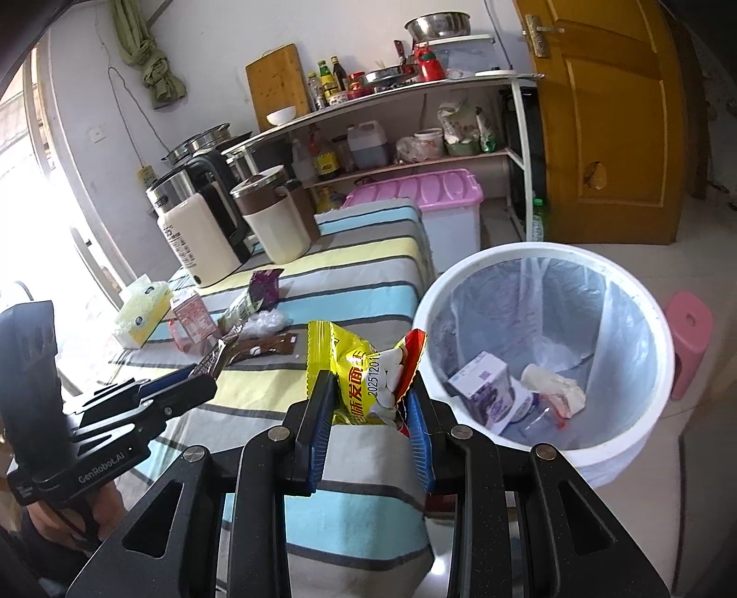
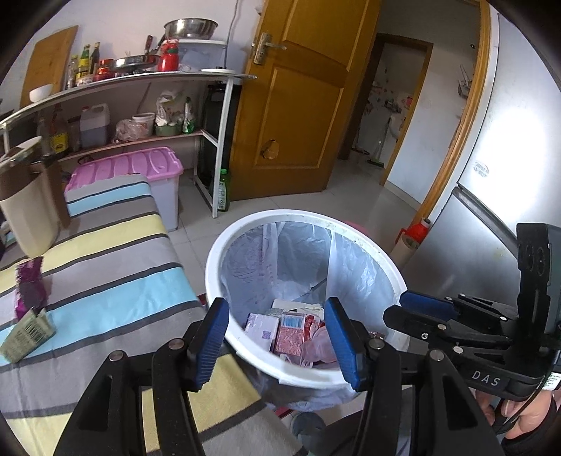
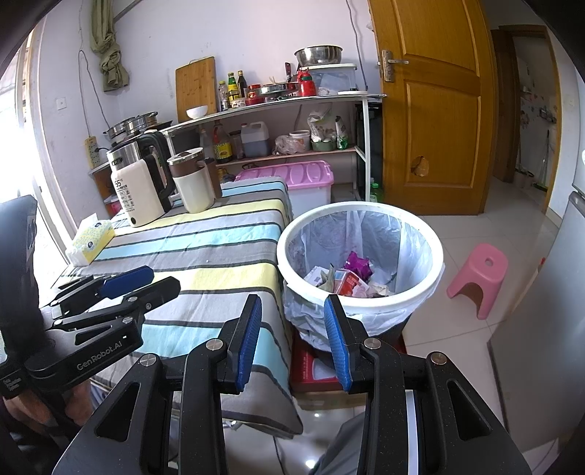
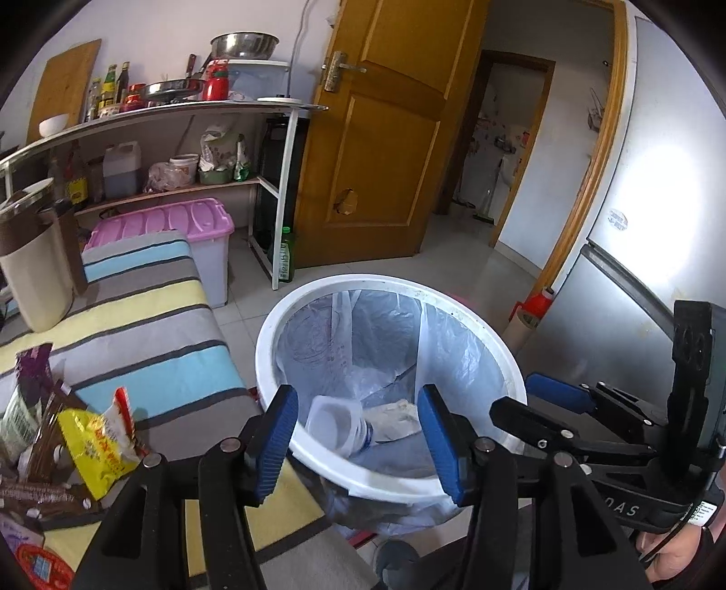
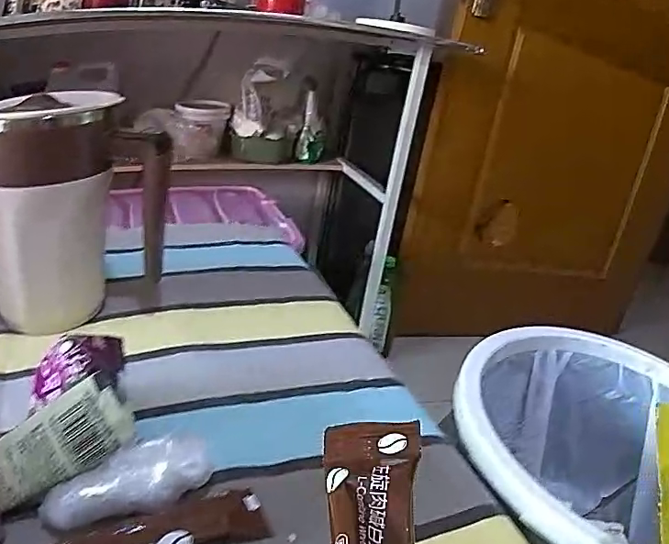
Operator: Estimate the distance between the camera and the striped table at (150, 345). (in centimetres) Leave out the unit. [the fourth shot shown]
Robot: 17.9
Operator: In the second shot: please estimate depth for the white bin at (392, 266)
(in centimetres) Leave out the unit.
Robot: 26.8
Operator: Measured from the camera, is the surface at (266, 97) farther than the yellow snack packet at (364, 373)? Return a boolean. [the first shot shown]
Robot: True
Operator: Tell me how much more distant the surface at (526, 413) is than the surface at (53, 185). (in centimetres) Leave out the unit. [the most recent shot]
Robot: 12.0
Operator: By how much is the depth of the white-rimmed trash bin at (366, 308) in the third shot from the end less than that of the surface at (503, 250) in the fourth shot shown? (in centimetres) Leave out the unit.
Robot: 204.6
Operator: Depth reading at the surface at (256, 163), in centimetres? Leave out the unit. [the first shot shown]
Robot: 100.7
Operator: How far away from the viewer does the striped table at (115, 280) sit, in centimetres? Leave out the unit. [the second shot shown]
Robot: 16.7
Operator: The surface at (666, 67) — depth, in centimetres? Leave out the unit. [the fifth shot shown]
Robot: 126.5
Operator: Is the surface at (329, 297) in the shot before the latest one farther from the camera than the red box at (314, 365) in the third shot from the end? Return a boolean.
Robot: False
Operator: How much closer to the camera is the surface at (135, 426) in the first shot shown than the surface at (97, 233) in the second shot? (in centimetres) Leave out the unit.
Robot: 10.5
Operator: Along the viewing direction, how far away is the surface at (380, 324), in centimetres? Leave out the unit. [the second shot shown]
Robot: 24.9
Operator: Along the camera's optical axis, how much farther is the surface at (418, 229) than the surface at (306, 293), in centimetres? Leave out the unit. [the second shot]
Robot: 54.1
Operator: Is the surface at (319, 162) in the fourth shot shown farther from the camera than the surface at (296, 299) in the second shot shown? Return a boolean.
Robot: True
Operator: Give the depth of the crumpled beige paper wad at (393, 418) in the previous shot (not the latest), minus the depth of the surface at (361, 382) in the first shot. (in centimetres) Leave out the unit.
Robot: 19.2
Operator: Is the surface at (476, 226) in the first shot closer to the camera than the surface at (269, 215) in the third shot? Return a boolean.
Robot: False
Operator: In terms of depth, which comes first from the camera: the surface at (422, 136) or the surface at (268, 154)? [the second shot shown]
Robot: surface at (268, 154)
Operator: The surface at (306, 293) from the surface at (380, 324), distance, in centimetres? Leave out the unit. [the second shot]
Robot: 16.7
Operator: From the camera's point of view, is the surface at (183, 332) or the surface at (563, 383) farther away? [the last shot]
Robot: surface at (563, 383)
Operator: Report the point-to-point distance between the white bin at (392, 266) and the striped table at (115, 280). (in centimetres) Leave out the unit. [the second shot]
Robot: 33.5
